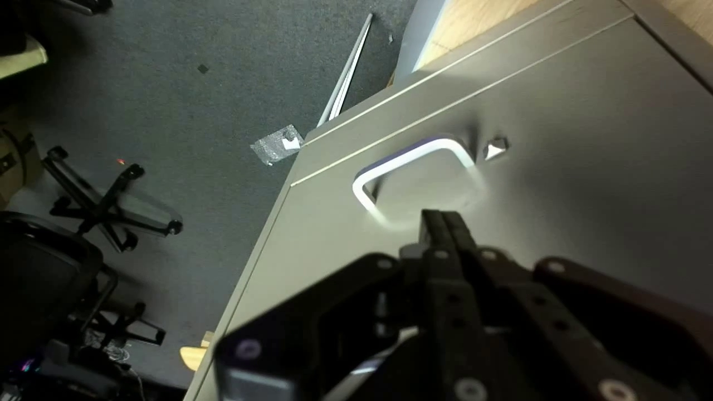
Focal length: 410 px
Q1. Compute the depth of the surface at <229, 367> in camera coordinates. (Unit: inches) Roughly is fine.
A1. 3 inches

